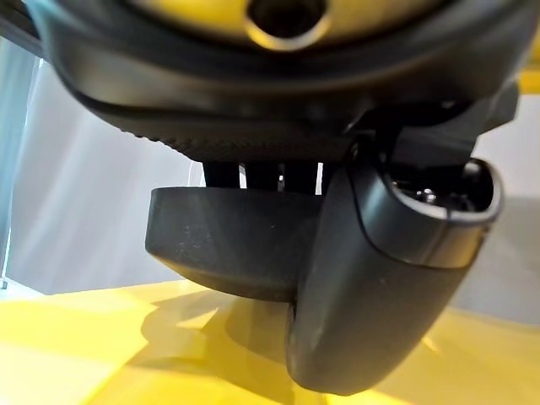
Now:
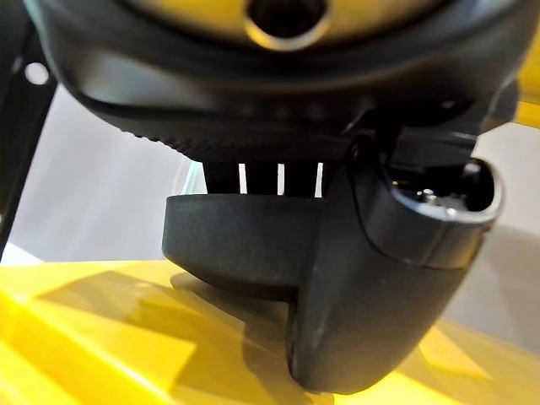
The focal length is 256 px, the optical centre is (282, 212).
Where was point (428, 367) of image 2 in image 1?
hidden
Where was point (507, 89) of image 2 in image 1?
on the gripper
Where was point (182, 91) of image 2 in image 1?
on the gripper
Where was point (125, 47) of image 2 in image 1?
on the gripper
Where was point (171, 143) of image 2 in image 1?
on the gripper
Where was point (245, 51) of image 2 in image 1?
on the gripper
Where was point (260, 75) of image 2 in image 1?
on the gripper
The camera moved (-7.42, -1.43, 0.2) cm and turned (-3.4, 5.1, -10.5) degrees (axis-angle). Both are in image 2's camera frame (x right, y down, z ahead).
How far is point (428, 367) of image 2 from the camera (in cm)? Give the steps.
In image 1: hidden, so can't triangulate
Depth ≈ 12.9 cm
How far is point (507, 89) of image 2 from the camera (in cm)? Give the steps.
In image 1: it moves with the camera, so can't triangulate
Depth ≈ 5.7 cm
